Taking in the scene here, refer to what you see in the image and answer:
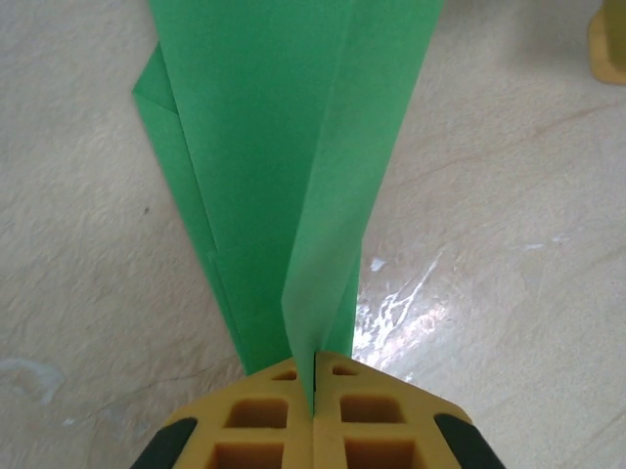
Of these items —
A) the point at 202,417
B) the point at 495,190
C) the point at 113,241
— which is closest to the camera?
the point at 202,417

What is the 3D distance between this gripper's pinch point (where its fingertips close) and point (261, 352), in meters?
0.013

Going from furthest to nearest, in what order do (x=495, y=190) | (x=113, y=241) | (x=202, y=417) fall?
1. (x=495, y=190)
2. (x=113, y=241)
3. (x=202, y=417)

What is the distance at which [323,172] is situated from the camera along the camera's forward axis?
96 millimetres

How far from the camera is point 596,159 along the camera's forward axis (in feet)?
0.377

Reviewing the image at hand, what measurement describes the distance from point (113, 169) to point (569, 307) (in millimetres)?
131

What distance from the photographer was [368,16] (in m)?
0.095

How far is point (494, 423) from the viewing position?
109 millimetres

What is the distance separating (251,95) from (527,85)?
79 mm

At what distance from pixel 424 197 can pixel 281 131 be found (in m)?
0.042

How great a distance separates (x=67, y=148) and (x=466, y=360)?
11.4 centimetres

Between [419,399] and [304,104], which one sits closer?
[419,399]

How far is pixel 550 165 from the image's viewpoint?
0.111m

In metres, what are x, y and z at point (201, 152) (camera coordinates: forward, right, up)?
(0.089, -0.025, 0.019)

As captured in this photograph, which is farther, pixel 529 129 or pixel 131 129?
pixel 529 129

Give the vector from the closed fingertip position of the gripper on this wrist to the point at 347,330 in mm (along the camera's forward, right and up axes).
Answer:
(5, 9, 9)

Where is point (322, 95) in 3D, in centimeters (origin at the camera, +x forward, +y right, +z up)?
(9.4, 0.3, 3.4)

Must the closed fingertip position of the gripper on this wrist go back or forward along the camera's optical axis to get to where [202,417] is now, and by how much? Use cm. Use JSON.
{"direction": "back", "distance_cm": 2.9}

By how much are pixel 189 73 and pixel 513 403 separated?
0.125m

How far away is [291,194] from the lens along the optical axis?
0.312 feet

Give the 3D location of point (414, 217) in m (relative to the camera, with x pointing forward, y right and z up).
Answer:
(0.102, 0.028, 0.004)

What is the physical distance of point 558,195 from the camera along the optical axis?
11.2 cm

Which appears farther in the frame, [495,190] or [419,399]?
[495,190]

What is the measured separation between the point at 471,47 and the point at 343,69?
39 mm

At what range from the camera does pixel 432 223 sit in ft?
0.338

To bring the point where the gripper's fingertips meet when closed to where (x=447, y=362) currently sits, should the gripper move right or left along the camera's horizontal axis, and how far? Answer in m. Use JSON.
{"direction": "right", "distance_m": 0.037}

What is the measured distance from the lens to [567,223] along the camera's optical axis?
0.113 meters
